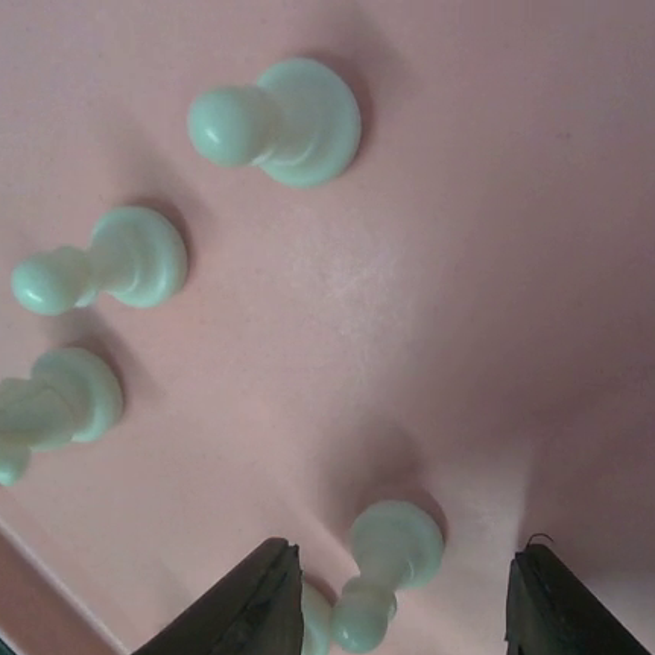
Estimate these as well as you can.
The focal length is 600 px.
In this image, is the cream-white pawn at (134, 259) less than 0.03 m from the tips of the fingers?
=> No
